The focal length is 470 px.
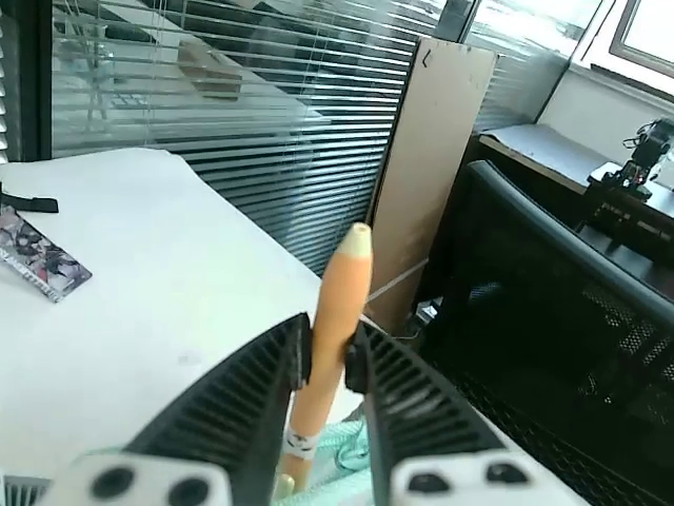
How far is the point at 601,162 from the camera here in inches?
64.88

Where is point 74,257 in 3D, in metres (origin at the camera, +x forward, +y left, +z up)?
(0.487, 0.279, -0.004)

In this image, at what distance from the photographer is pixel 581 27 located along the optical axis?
1652 millimetres

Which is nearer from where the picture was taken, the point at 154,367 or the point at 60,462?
the point at 60,462

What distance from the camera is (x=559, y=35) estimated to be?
5.054ft

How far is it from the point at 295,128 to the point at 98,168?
1.335 ft

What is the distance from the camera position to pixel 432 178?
1310 millimetres

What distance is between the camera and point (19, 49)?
530mm

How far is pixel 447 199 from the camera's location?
1.461 m

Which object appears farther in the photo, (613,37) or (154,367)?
(613,37)

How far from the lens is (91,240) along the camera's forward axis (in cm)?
51.5

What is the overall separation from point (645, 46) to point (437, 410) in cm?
202.4

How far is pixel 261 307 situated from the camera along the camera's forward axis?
1.672 ft

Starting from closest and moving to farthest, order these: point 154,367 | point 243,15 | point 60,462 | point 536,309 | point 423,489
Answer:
point 423,489 → point 60,462 → point 154,367 → point 536,309 → point 243,15

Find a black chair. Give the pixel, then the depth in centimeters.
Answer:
[527, 254], 50.3 centimeters

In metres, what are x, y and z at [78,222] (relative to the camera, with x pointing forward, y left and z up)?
(0.532, 0.300, 0.034)

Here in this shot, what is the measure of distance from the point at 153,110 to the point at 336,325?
0.690m

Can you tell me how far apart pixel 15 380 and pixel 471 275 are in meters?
0.504
